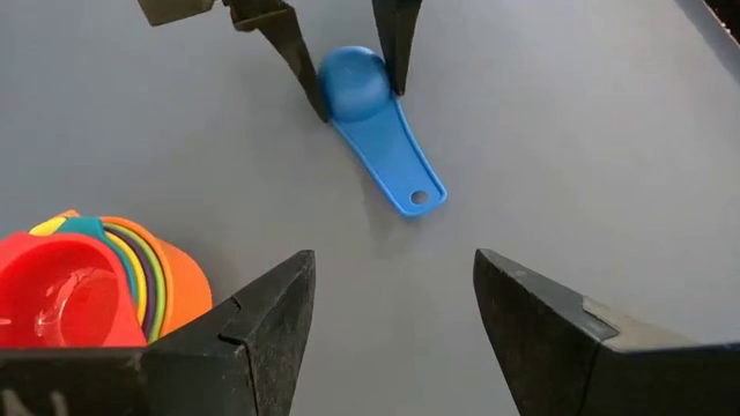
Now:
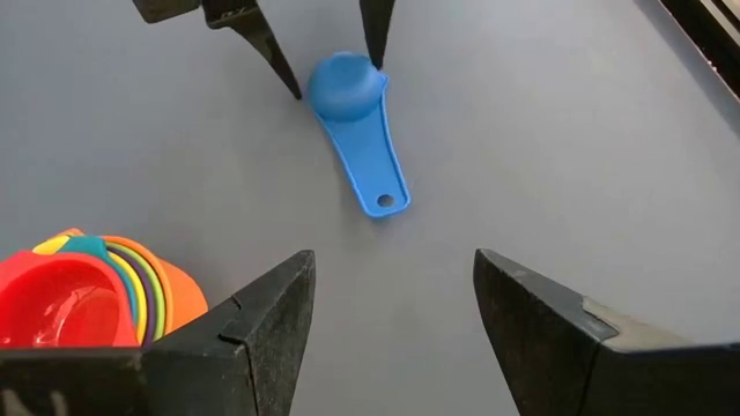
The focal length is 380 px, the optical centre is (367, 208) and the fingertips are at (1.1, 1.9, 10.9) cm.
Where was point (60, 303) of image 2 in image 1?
[61, 284]
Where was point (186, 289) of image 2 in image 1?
[188, 272]
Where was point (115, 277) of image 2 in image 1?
[114, 259]
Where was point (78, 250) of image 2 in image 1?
[75, 231]
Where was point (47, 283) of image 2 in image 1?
[47, 264]
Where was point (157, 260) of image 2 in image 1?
[157, 241]
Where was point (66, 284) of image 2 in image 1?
[65, 266]
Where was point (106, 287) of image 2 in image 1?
[106, 268]
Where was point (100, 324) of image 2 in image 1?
[102, 305]
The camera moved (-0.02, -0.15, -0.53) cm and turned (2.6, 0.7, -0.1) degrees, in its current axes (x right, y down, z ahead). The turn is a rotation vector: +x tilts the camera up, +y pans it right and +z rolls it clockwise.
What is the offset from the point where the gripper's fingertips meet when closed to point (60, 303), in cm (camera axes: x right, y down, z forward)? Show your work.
Match in image 1: (61, 284)
Lens distortion: small
Corrected for the turn = (61, 284) rotated by (-2.6, -0.7, 0.1) degrees = (50, 302)
Shift in x = 50 - 60 = -10 px
Pixels from centre = 50 - 367 = -317 px
Depth = (focal length * move right - pixels from centre * move ahead) / shift = (380 * (-0.02) - (-317) * (-0.53)) / (-10) = (-7.6 - 168.01) / (-10) = -175.61 / (-10) = 17.6 cm
Right of the camera ~ -14.4 cm
Down from the camera ~ 4.5 cm
From the fingertips = (right, down, depth) - fingertips = (-14.4, 4.5, 17.6) - (1.1, 1.9, 10.9) = (-15.5, 2.6, 6.7) cm
Would the fingertips close on that exact spot? no
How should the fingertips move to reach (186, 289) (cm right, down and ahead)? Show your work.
Match in image 1: (188, 272)
Lens distortion: small
Corrected for the turn = (188, 272) rotated by (-2.6, -0.7, 0.1) degrees = (181, 290)
Shift in x = 181 - 186 = -5 px, too small to triangulate
Depth by eye ~ 19.1 cm
Right of the camera = (x - centre x) * depth / focal length = (186 - 367) * 19.1 / 380 = -9.1 cm
Down from the camera = (y - centre y) * depth / focal length = (289 - 208) * 19.1 / 380 = 4.1 cm
From the fingertips = (right, down, depth) - fingertips = (-9.1, 4.1, 19.1) - (1.1, 1.9, 10.9) = (-10.2, 2.2, 8.2) cm
Would the fingertips close on that exact spot? no
